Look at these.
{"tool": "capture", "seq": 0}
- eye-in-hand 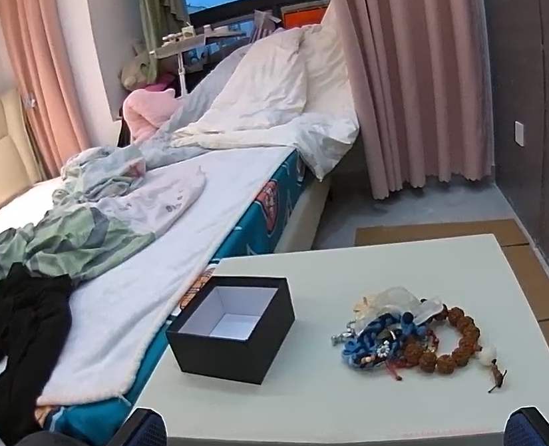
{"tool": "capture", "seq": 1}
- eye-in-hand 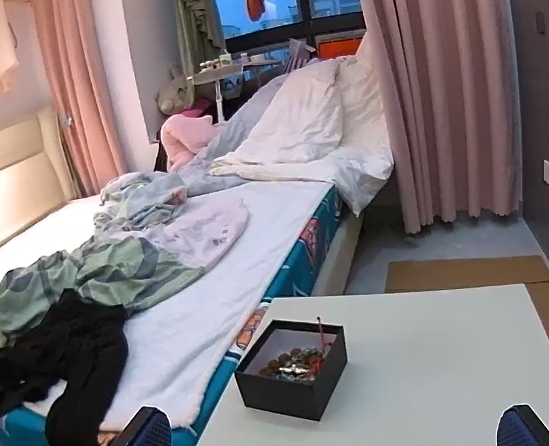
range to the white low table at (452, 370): 18.0 inches
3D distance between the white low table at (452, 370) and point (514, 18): 72.1 inches
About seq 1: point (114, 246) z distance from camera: 38.1 inches
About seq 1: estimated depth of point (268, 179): 64.3 inches
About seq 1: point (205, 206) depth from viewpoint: 58.7 inches
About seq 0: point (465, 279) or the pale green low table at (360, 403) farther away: point (465, 279)
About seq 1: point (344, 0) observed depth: 106.7 inches
